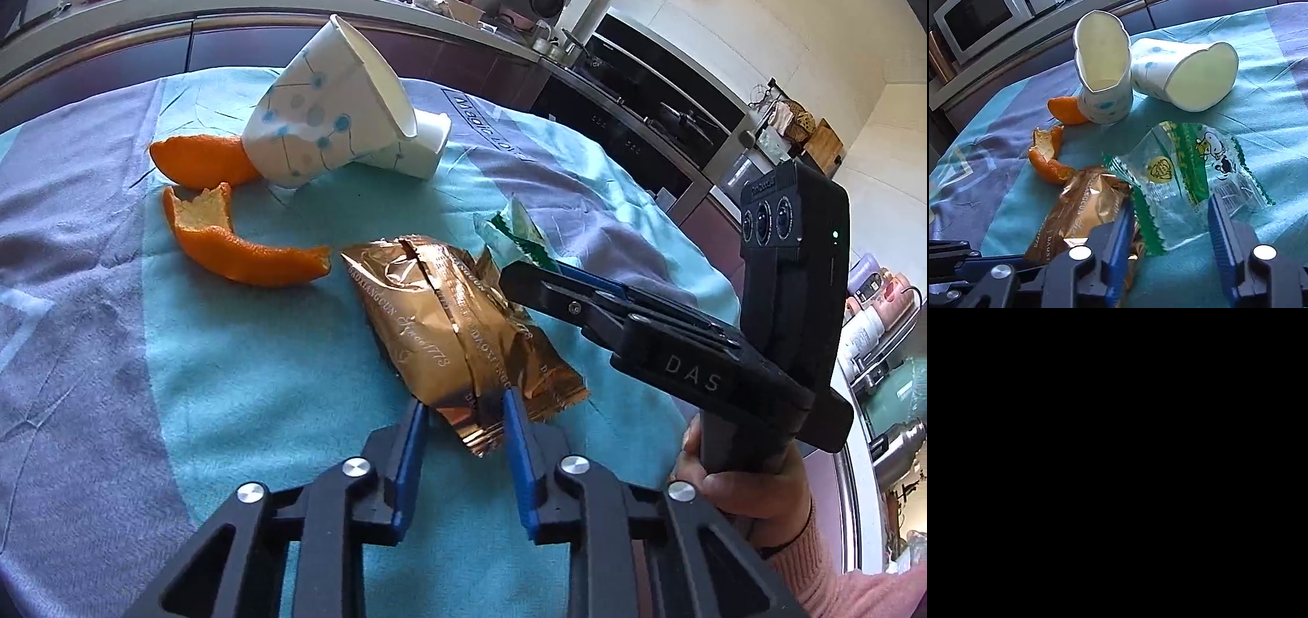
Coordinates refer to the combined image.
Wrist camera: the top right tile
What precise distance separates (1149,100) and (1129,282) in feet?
0.547

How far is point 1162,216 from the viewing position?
11.1 centimetres

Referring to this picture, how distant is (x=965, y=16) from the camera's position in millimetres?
730

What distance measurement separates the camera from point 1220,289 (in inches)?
3.97

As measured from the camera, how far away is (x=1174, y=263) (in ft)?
0.397

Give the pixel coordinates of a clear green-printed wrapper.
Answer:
(1189, 177)

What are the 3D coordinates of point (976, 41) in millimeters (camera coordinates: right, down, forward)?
(-525, -381, 788)

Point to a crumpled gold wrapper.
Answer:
[1081,216]

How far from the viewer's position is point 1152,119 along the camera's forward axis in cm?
21.9

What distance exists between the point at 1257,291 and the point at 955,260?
0.169 metres

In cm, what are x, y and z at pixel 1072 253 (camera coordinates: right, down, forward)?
(-1.6, 3.2, 8.3)

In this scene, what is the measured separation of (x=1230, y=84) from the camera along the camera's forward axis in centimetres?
19.9

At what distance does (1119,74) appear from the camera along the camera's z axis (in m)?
0.174

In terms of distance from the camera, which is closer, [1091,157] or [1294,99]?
[1294,99]

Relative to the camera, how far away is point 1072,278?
0.071 meters

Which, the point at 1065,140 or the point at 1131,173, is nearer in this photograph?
the point at 1131,173

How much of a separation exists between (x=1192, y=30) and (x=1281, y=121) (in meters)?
0.216

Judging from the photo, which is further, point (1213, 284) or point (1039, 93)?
point (1039, 93)

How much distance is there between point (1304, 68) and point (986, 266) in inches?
10.87
